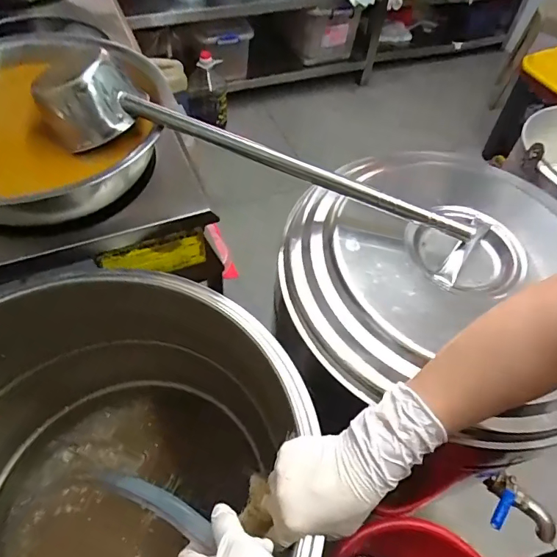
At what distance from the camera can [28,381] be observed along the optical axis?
57.4 cm

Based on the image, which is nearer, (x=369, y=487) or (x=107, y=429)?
(x=369, y=487)

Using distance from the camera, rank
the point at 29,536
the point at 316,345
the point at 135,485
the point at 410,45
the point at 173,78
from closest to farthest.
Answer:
the point at 135,485 < the point at 316,345 < the point at 29,536 < the point at 173,78 < the point at 410,45

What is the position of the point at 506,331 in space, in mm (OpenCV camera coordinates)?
(171, 39, 323)

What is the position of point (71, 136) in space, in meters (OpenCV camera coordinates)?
(-0.264, -0.182, 0.553)

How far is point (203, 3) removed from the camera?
5.346 ft

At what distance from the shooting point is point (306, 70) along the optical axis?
192.2cm

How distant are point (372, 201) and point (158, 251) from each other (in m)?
0.316

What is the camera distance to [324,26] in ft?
5.475

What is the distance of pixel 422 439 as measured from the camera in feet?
1.100

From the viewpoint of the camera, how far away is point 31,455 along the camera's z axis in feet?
2.324

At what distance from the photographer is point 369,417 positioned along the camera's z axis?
364mm

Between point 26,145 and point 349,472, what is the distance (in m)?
0.537

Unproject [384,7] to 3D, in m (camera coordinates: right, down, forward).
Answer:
(0.464, -1.184, 1.891)

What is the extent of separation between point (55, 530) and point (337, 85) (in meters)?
2.010

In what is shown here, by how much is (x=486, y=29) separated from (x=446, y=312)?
7.783 feet

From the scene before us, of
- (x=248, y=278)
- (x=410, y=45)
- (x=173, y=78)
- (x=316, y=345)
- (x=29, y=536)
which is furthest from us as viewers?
(x=410, y=45)

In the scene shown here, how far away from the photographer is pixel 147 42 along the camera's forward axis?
1634 millimetres

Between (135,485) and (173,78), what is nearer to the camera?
(135,485)

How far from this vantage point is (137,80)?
653mm

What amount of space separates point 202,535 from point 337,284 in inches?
10.89

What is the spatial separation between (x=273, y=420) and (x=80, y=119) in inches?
17.37

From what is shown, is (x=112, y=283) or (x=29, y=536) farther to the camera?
(x=29, y=536)
